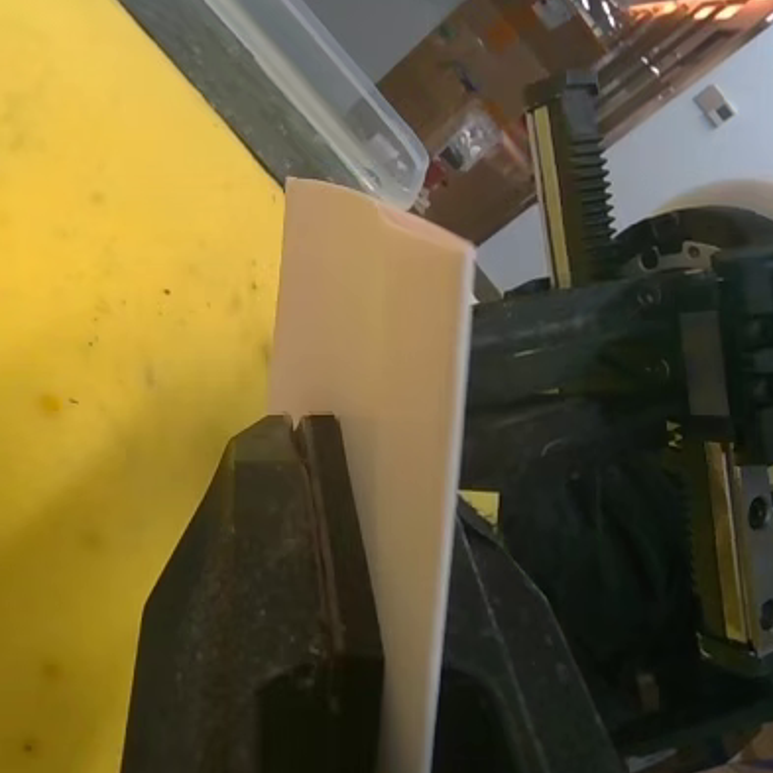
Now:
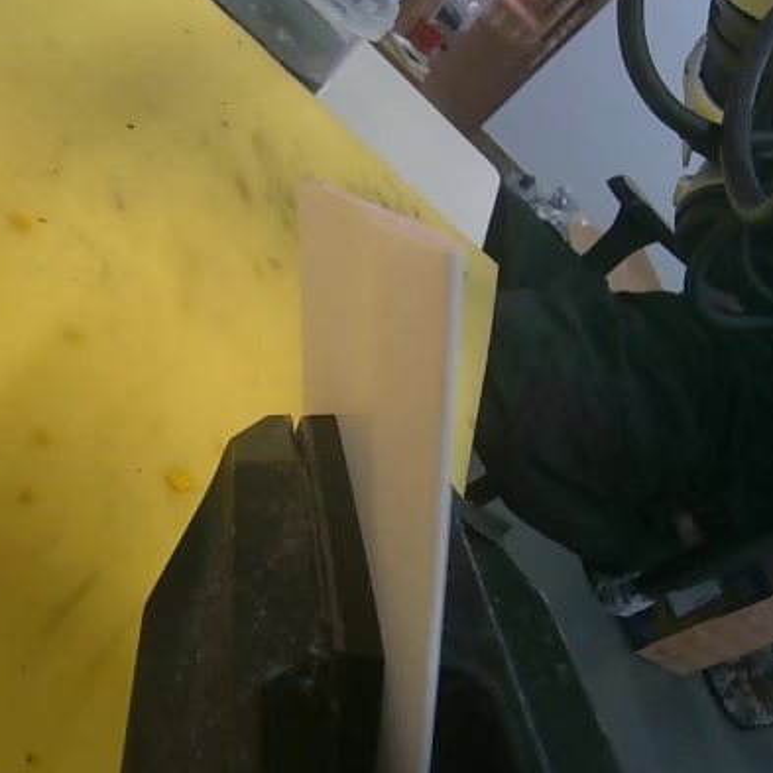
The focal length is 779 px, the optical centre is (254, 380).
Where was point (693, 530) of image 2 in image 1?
[654, 690]
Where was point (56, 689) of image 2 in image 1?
out of view
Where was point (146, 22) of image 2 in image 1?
[188, 178]
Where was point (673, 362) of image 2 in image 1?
[647, 520]
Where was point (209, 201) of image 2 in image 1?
[236, 378]
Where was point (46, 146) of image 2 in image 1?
[83, 318]
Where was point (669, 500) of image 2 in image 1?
[634, 660]
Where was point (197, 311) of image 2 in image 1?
hidden
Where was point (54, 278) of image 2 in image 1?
[78, 472]
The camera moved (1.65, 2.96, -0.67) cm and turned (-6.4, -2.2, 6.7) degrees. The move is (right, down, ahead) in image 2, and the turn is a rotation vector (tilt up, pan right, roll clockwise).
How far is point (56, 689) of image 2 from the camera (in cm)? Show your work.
In image 1: out of view, so can't triangulate
Depth ~ 12.5 cm
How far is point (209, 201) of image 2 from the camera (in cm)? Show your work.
In image 1: (236, 378)
Lens distortion: small
Corrected for the turn = (236, 378) rotated by (6.4, 2.2, -6.7) degrees = (261, 291)
Disparity in y = 291 - 201 = 90 px
Pixels from centre = 291 - 380 = -89 px
Depth = (focal length * move down - pixels from centre * move ahead) / disparity = (779 * 2.96 - (-89) * (-0.67)) / 90 = (2305.84 - 59.63) / 90 = 2246.21 / 90 = 25.0 cm
